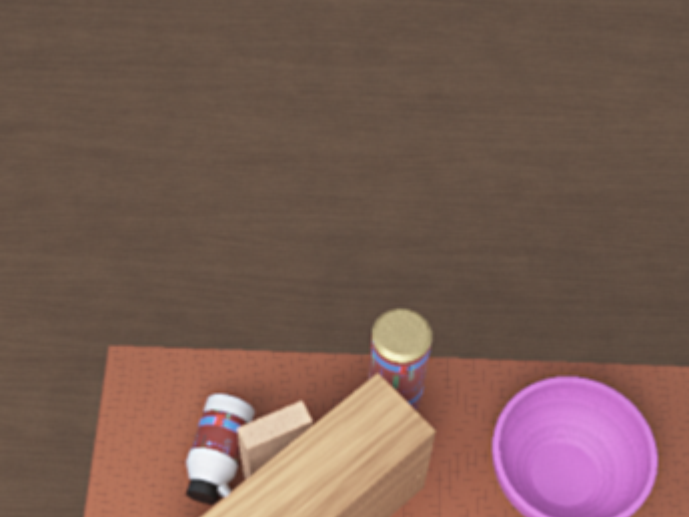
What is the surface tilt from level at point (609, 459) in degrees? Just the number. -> 36
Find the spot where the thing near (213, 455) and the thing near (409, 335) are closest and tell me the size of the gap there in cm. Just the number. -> 11.2
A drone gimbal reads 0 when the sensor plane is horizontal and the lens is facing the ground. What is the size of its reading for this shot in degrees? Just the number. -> 31
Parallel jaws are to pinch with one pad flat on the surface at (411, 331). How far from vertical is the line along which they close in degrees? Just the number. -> 0
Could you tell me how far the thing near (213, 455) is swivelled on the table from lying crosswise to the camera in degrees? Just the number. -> 76
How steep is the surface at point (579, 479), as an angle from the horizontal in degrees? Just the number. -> 0
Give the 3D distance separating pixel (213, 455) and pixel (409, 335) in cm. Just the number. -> 21.2
